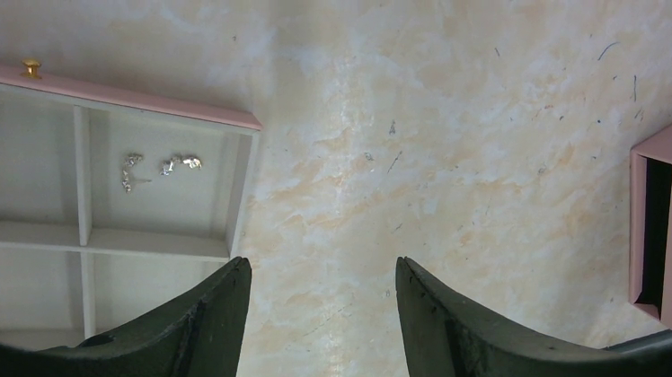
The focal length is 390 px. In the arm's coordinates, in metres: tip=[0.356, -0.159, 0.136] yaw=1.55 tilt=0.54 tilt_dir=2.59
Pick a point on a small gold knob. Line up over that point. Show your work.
Small gold knob: pixel (30, 63)
Going straight down, the gripper lands at: (267, 174)
Error right in the picture ≈ -0.111 m
Error up in the picture ≈ 0.071 m
Picture right, in the arm's axes = (cos(yaw), sin(yaw)) = (cos(1.55), sin(1.55)) = (0.021, 1.000)
Picture up, in the arm's axes = (-sin(yaw), cos(yaw)) = (-1.000, 0.021)
Move = error right · picture right + error up · picture up = -0.111 · (0.021, 1.000) + 0.071 · (-1.000, 0.021) = (-0.073, -0.110) m
New position = tip + move = (0.356, -0.159) + (-0.073, -0.110) = (0.283, -0.269) m
Length of the move = √((-0.073)² + (-0.110)²) = 0.132 m
Lined up before moving (within 0.02 m)? 0.132 ≥ 0.02, so no
